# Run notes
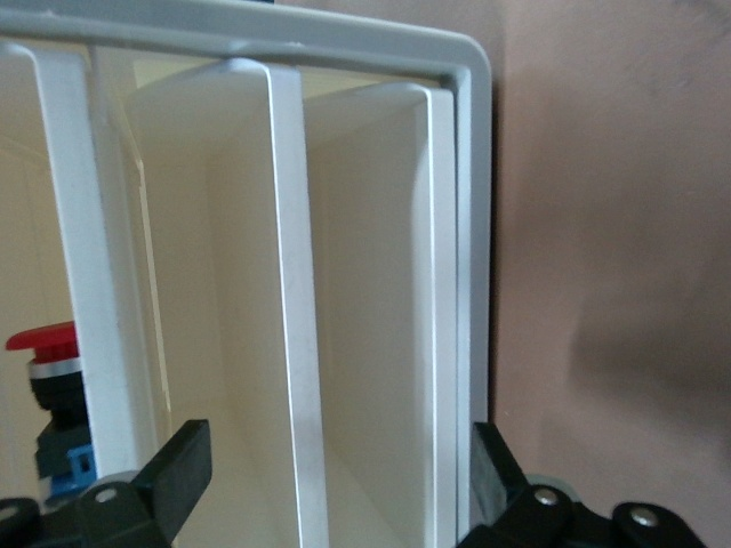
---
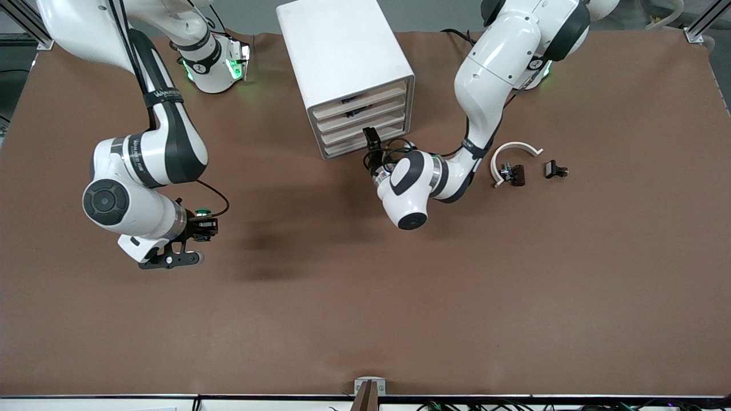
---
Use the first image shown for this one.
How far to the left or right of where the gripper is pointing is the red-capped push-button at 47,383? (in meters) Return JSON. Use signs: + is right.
{"right_m": -0.108}
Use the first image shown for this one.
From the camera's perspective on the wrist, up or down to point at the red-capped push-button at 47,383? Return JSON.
{"value": "up"}
